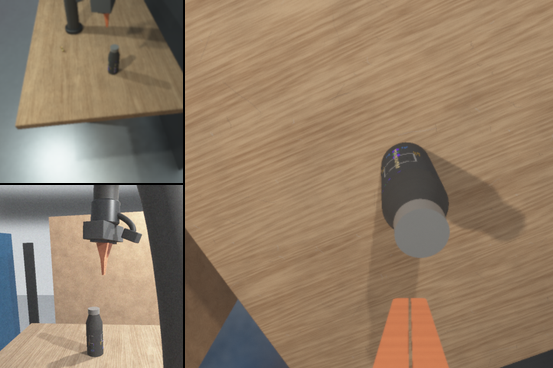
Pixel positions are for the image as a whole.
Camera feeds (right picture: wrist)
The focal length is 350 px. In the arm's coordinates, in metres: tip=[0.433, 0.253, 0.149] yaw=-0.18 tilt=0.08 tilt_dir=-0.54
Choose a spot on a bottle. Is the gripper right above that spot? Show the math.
Bottle: pixel (414, 200)
Going straight down, the gripper lands at: (389, 139)
Gap right in the picture ≈ 0.010 m
Gap up in the picture ≈ -0.010 m
Picture right, in the arm's axes = (cos(yaw), sin(yaw)) = (cos(-0.18), sin(-0.18)) = (0.984, -0.179)
Picture up, in the arm's axes = (-sin(yaw), cos(yaw)) = (0.179, 0.984)
Move = gap right × picture right + gap up × picture up = 0.010 × (0.984, -0.179) + (-0.010) × (0.179, 0.984) = (0.008, -0.012) m
Target = tip + move = (0.433, 0.253) + (0.008, -0.012) = (0.441, 0.241) m
Length of the move = √(0.008² + (-0.012)²) = 0.014 m
Lined up (within 0.02 m)? 0.014 < 0.02, so yes
